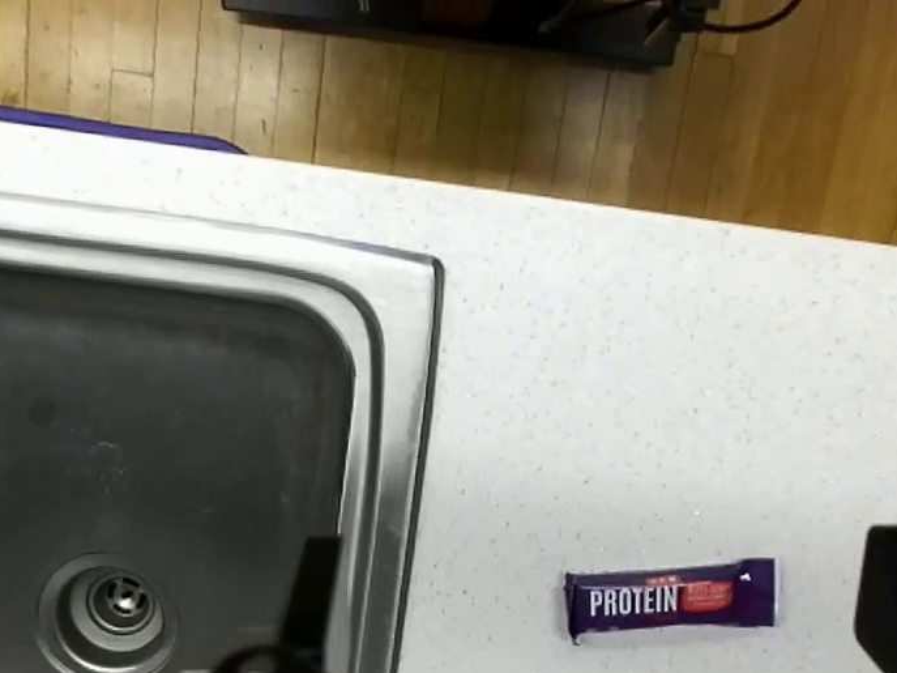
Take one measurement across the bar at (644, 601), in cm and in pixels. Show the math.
Actual span ≈ 14.1 cm
Edge pixels: (564, 608), (776, 591)
Span in pixels = √((776 - 564)² + (608 - 591)²) = 213 px
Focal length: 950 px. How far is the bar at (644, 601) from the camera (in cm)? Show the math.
Distance from the camera = focal length · actual span / span in pixels = 950 · 14.1 / 213 = 62.9 cm
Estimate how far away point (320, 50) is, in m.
1.352
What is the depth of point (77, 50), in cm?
134.4
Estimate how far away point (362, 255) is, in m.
0.573
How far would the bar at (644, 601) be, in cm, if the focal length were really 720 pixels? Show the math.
Distance from the camera = focal length · actual span / span in pixels = 720 · 14.1 / 213 = 47.7 cm
